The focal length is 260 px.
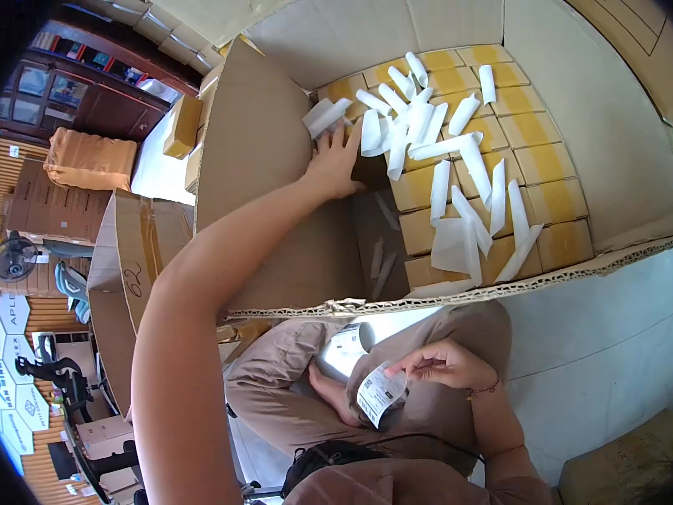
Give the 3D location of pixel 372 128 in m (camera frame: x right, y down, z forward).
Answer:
(0.054, -0.201, 0.382)

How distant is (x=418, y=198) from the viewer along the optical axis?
36.7cm

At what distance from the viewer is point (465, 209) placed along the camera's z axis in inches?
12.50

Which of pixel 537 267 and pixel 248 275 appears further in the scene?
pixel 537 267

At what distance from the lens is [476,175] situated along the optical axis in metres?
0.313

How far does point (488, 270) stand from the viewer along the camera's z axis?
0.983ft

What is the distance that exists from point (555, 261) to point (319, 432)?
568 mm

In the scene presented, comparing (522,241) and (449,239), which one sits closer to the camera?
(522,241)

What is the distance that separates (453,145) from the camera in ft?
1.086

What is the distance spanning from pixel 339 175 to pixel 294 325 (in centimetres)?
37.2

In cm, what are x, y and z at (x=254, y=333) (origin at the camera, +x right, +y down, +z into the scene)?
(-19.4, 18.8, 56.6)

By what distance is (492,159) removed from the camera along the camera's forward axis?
31.9cm

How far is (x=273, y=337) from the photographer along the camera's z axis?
22.74 inches

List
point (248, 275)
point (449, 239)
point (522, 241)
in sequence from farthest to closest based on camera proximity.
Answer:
1. point (449, 239)
2. point (522, 241)
3. point (248, 275)

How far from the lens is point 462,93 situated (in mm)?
350

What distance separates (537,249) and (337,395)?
0.521m

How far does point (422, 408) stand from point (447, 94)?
1.859 feet

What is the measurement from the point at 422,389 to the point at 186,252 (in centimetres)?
43.3

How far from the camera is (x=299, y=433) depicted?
47.4 centimetres

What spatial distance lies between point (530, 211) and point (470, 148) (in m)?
0.128

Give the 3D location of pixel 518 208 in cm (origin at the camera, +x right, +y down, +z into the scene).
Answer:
(23.8, -6.2, 27.7)

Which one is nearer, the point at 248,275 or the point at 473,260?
the point at 248,275

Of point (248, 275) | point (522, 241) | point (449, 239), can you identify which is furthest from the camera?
point (449, 239)
